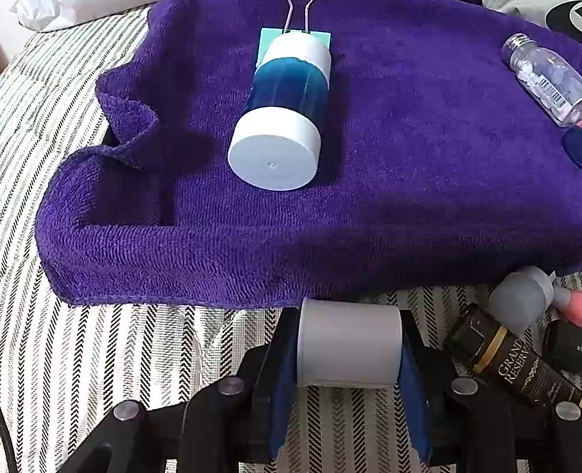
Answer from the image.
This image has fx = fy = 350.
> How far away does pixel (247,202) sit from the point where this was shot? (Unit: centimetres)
14 centimetres
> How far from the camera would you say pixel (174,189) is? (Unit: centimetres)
14 centimetres
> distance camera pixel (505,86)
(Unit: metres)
0.20 metres
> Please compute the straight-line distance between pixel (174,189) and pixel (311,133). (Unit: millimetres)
63 millimetres
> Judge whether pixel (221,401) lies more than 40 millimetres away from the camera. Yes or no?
yes
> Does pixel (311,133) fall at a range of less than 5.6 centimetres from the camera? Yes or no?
no
